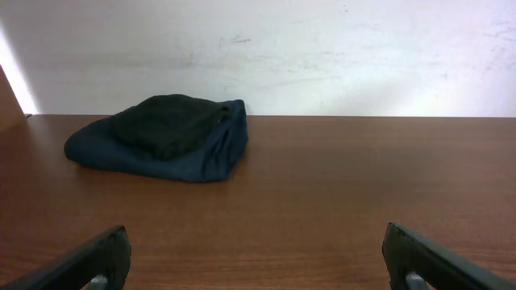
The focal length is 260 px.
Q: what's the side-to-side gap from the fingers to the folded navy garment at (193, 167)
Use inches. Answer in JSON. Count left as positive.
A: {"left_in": 3.7}
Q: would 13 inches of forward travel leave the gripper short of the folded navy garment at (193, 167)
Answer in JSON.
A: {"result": false}
